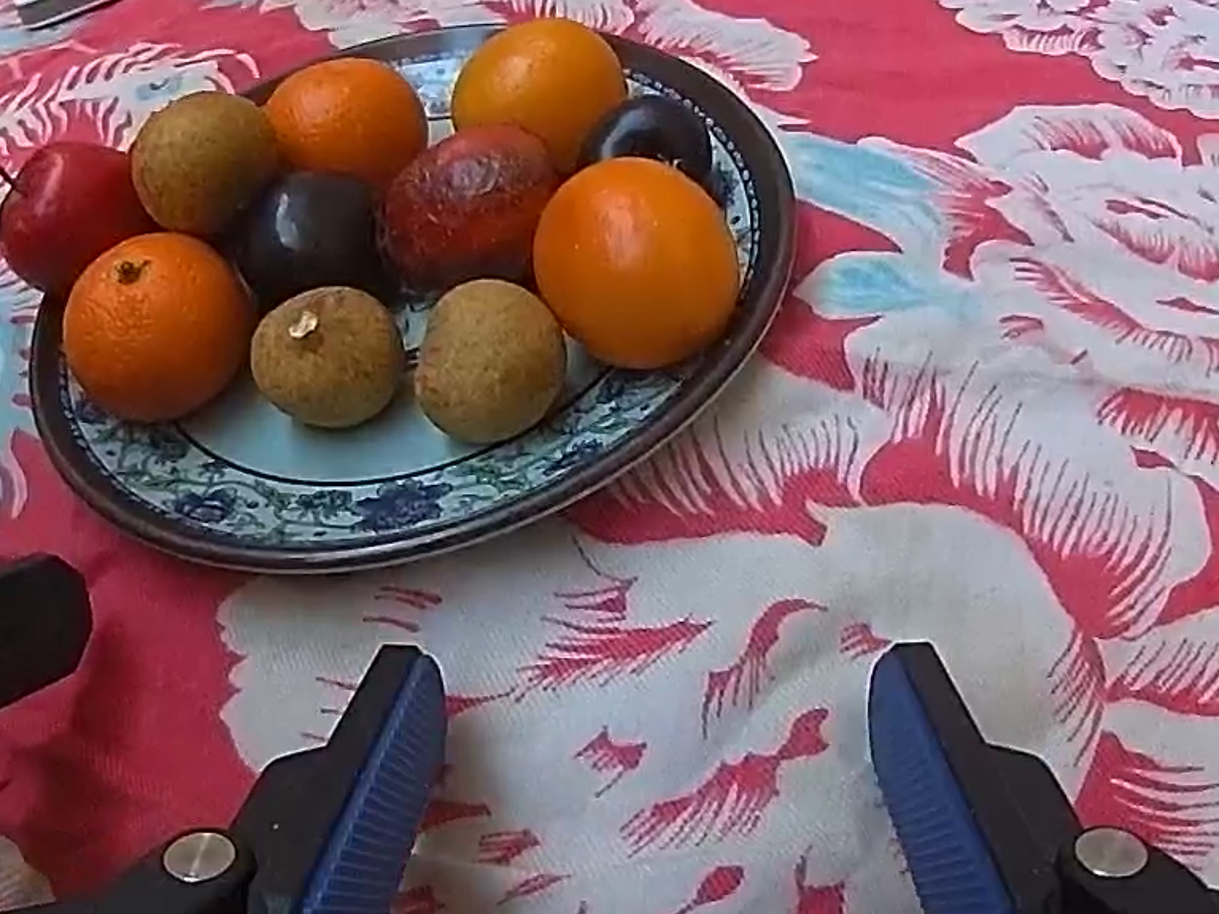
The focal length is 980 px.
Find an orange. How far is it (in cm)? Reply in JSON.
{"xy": [638, 267], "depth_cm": 14.2}
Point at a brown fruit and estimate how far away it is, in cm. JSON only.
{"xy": [487, 374], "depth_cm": 14.2}
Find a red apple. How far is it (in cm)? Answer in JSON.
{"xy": [72, 202], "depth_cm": 15.2}
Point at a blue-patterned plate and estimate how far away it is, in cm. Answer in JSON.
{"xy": [240, 488], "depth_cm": 14.8}
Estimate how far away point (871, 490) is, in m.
0.147
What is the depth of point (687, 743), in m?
0.123
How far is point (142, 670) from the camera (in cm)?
13.1
